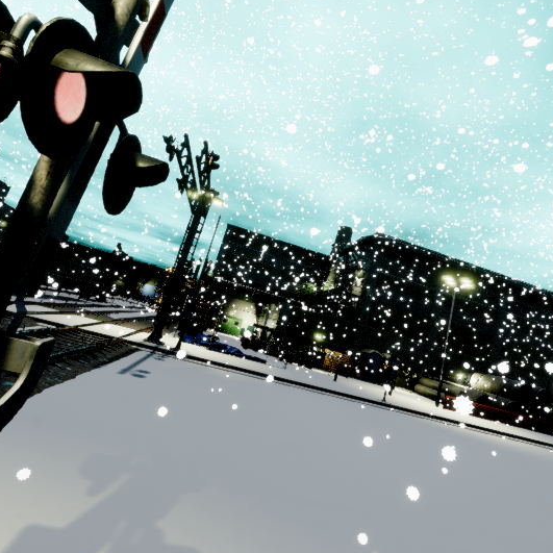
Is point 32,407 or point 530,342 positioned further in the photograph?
point 530,342

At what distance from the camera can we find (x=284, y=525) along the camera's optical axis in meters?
5.11

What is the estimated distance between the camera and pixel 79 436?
629 cm

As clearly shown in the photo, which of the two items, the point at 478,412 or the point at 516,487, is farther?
the point at 478,412

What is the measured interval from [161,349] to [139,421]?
1011 cm

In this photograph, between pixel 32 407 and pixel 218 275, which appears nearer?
pixel 32 407

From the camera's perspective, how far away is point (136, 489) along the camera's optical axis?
508cm

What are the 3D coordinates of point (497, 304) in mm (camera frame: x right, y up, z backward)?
(25232, -3163, -36603)

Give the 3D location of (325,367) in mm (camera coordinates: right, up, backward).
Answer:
(4690, -8369, -31197)

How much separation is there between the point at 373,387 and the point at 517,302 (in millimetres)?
22894

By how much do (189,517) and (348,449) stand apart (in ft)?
19.9

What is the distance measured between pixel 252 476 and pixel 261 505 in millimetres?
952

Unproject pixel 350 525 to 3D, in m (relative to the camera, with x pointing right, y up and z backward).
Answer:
(1.23, -4.04, -5.55)

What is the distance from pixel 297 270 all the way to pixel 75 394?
42303mm

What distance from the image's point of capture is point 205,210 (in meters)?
19.1

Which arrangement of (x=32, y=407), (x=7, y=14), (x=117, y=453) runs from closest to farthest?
(x=7, y=14)
(x=117, y=453)
(x=32, y=407)

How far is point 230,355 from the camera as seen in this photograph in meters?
22.2

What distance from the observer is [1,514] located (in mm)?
3989

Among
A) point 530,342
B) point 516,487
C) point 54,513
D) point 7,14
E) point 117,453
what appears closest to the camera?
point 7,14

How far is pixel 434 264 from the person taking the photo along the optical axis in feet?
113

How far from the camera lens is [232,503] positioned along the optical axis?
5.35 m

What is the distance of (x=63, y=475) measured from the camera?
5022 millimetres

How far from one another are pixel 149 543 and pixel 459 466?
10.6 m
